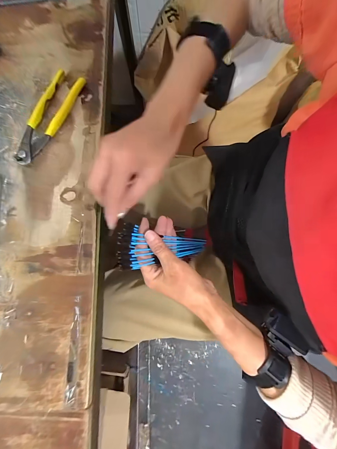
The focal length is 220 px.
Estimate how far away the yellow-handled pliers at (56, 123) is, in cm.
33.1
